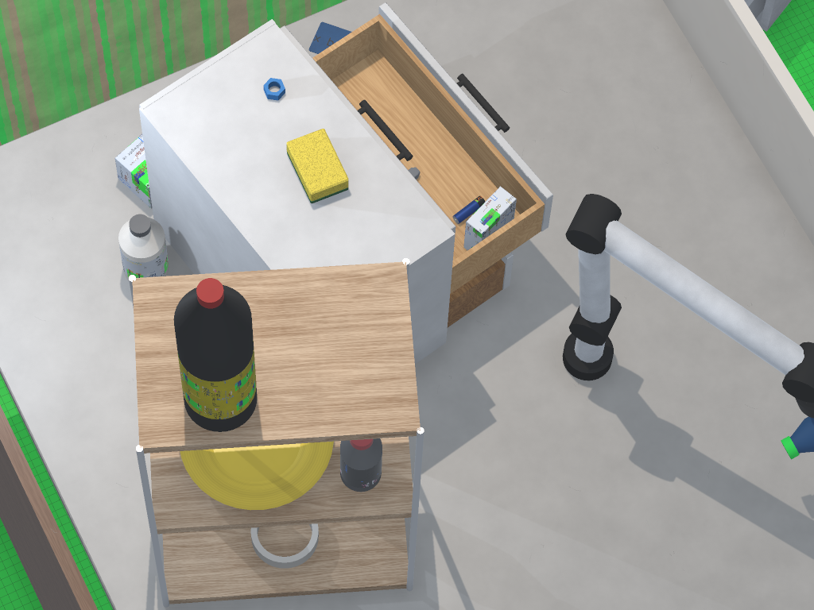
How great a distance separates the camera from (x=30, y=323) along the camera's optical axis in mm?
4148

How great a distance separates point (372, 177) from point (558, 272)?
0.453m

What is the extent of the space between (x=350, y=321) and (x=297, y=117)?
46.6 centimetres

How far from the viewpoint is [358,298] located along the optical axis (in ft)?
11.590

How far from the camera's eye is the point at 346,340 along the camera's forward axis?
3.509 meters

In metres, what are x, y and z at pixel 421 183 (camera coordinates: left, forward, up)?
(-0.021, 4.110, 0.172)

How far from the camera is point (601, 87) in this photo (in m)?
4.327

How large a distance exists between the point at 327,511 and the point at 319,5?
144.9 centimetres

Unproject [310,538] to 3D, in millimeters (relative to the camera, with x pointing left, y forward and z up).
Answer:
(134, 4005, -323)

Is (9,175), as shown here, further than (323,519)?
Yes

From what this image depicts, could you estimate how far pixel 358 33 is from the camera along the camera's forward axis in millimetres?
4113

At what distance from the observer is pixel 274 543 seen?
13.126ft

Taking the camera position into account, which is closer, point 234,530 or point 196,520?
point 196,520

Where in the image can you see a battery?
(468, 210)

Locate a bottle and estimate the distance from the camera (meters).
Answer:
[361,463], 3.646 meters

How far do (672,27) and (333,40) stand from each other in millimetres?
512

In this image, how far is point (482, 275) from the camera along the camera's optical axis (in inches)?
161.02

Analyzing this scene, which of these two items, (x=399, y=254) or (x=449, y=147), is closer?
(x=399, y=254)

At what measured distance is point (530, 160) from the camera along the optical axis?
168.27 inches
